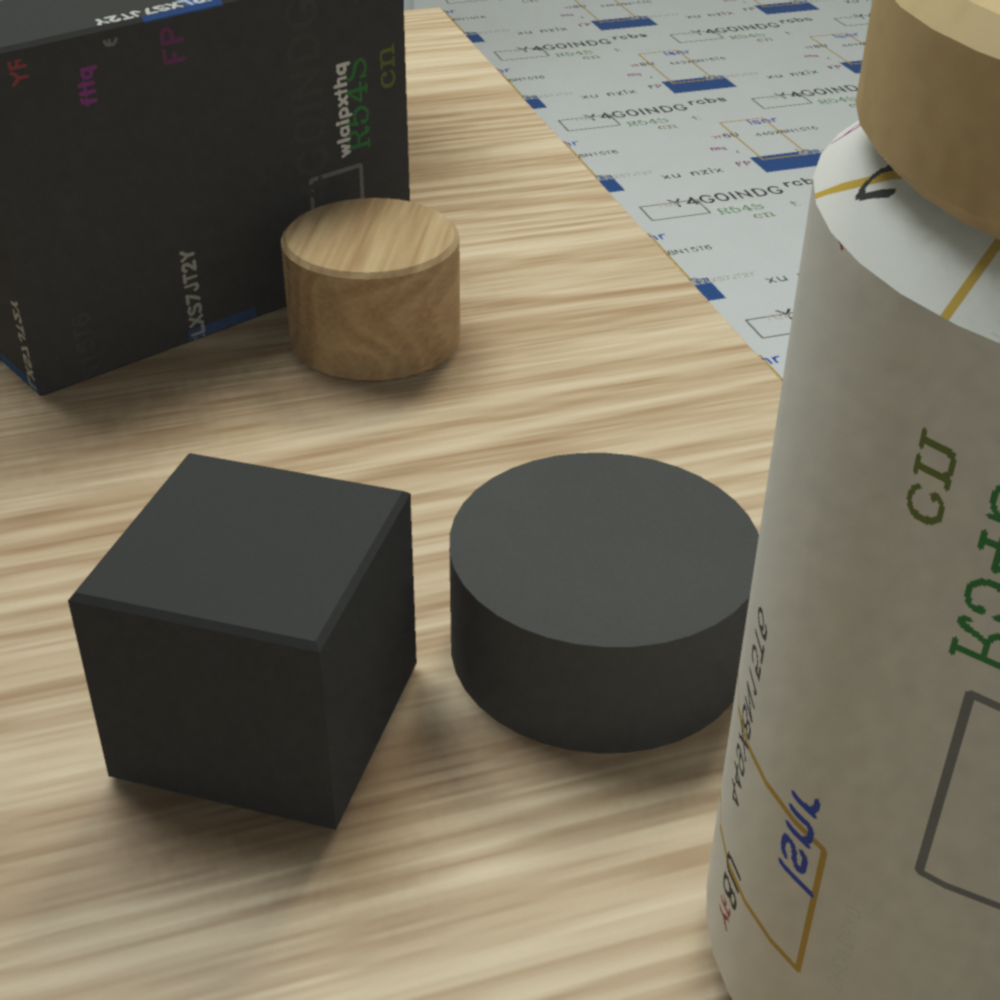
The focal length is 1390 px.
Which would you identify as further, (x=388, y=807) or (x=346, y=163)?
(x=346, y=163)

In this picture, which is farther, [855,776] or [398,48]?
[398,48]

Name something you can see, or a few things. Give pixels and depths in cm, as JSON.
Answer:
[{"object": "cube", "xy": [251, 636], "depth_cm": 17.4}, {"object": "cylinder", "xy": [372, 288], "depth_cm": 27.4}]

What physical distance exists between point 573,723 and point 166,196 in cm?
14.4

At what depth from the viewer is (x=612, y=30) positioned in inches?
92.41

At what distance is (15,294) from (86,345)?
1.9 cm

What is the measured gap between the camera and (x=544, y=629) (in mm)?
195

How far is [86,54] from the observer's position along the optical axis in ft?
0.835

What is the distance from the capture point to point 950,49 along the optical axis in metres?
0.098

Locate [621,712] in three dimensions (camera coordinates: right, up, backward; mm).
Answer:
(17, -31, -200)

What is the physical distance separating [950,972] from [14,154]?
20.9 cm

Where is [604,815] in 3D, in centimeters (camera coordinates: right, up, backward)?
(1.5, -4.4, -19.6)

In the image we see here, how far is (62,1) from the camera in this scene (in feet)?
0.872

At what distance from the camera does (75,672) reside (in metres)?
0.218

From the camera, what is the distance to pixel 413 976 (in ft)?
0.572

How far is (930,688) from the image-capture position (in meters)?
0.117

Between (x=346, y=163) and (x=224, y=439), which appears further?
(x=346, y=163)

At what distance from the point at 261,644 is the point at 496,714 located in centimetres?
4.7
